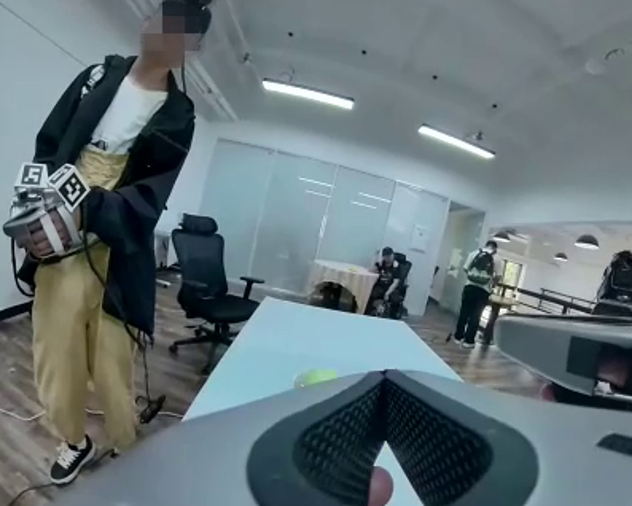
Estimate how far from the lens the spot at (164, 279) is. I need it in feet. Answer in a sentence. -> The camera is separated from the spot at (164, 279) by 10.5 feet.
Can you tell me which is farther away, the spot at (438, 174) or the spot at (174, 237)? Answer in a sentence. -> Seen from the camera, of the spot at (438, 174) and the spot at (174, 237) the further one is the spot at (438, 174).
how far is it the spot at (182, 239) to the spot at (518, 385)
I need it in feet. Answer in a sentence. -> The straight-line distance between the spot at (182, 239) and the spot at (518, 385) is 11.3 feet.
How much distance separates the camera from the spot at (446, 186) (feet)? Answer in a sentence. -> Along the camera's viewing axis, the spot at (446, 186) is 12.4 feet out.
